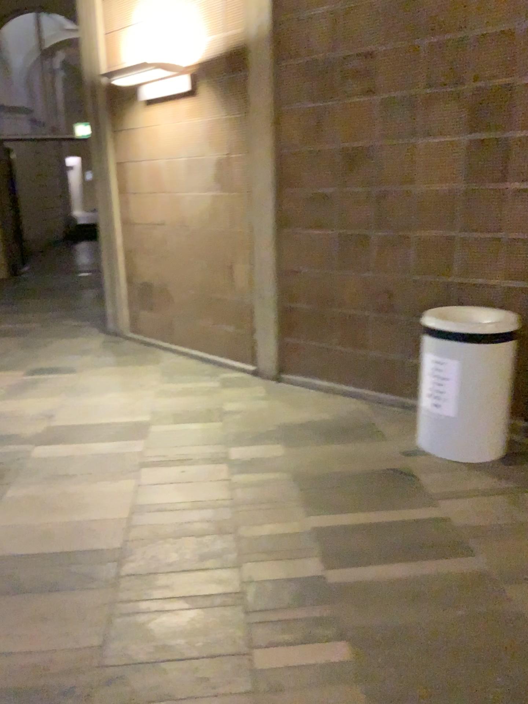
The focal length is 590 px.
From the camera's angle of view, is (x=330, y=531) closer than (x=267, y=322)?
Yes

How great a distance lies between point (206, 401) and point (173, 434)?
0.55 meters

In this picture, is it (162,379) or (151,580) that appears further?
(162,379)

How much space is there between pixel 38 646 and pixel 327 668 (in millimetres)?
898

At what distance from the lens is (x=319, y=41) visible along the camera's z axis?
3486 millimetres

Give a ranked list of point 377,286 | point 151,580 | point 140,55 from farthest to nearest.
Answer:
point 140,55 → point 377,286 → point 151,580

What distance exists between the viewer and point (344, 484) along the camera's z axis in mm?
2838

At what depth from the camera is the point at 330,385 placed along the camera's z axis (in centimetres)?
397

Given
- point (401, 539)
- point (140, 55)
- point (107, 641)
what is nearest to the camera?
point (107, 641)

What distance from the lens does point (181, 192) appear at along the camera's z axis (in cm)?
445

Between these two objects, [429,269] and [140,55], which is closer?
[429,269]

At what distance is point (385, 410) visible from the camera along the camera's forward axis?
12.2 ft

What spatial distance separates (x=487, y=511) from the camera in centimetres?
256

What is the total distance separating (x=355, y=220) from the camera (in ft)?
11.8

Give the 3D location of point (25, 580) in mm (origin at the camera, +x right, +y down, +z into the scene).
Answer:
(-874, 866, 2152)

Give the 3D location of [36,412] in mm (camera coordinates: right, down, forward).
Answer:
(-1481, 445, 3822)

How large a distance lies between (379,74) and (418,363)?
1656 millimetres

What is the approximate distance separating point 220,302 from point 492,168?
6.92 ft

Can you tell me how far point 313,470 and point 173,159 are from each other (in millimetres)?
2680

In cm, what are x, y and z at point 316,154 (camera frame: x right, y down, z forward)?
(33, -118, 365)

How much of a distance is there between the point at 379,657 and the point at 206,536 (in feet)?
2.92

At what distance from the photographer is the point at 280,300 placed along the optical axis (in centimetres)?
403

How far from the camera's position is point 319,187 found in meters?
3.68
